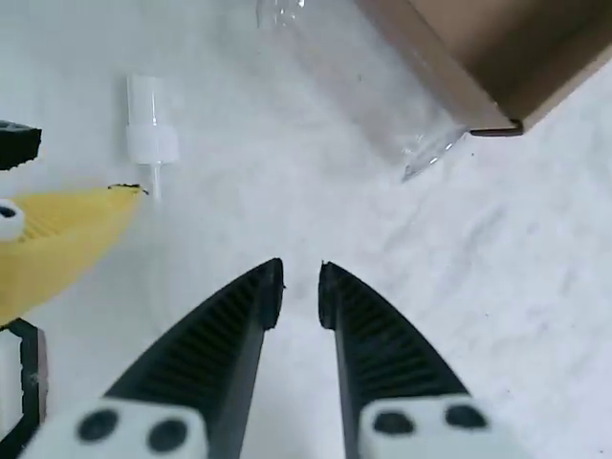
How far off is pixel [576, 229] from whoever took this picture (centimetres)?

21.8 centimetres

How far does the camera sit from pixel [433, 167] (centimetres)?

22.0 centimetres

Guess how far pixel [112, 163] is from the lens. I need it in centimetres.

22.0 centimetres

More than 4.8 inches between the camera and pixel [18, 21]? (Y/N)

Y

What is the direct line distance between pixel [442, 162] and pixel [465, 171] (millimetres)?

12 millimetres

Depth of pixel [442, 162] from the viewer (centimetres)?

21.9 centimetres

